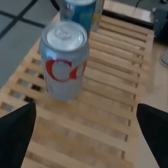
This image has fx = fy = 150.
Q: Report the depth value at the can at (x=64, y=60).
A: The can at (x=64, y=60) appears at a camera distance of 176 millimeters.
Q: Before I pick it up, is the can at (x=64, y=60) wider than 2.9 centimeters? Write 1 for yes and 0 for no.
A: 1
